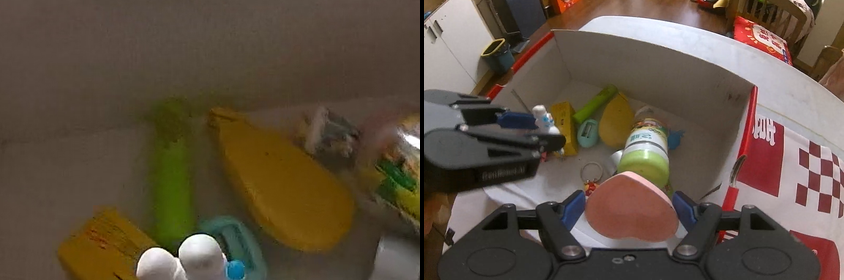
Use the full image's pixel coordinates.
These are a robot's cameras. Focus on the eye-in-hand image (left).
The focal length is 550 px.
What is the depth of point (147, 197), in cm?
25.4
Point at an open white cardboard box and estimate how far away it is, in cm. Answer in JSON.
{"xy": [237, 1], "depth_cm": 22.5}
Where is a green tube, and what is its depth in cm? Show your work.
Position in the image: (171, 177)
Opposite edges: (149, 176), (194, 173)
Size in pixels = √((194 − 149)² + (176 − 173)²) = 45 px
Real size ≈ 2.0 cm
Distance from the camera = focal length × real size / size in pixels = 550 × 2.0 / 45 = 24.4 cm
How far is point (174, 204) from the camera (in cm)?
23.2
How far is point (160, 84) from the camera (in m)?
0.256
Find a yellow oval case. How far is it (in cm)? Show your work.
Position in the image: (281, 184)
Opposite edges: (210, 130), (342, 238)
Size in pixels = √((342 − 210)² + (238 − 130)²) = 171 px
Real size ≈ 7.8 cm
Distance from the camera = focal length × real size / size in pixels = 550 × 7.8 / 171 = 25.1 cm
